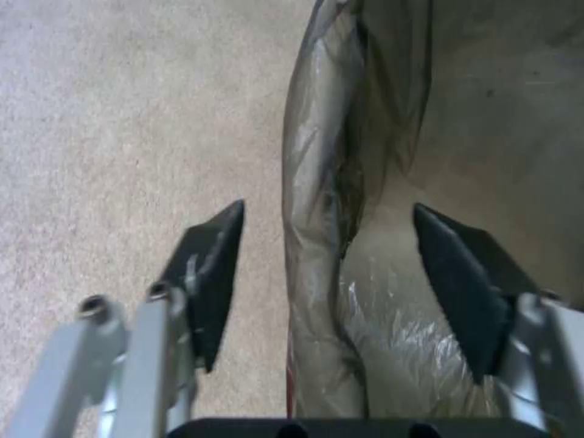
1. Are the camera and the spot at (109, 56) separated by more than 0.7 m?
Nope
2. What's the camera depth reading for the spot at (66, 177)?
0.334 m
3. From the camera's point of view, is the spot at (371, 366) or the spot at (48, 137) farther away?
The spot at (48, 137)
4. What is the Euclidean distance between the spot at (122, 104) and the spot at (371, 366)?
0.365 m
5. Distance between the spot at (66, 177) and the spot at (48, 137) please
0.050 m
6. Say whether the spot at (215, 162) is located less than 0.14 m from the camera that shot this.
Nope
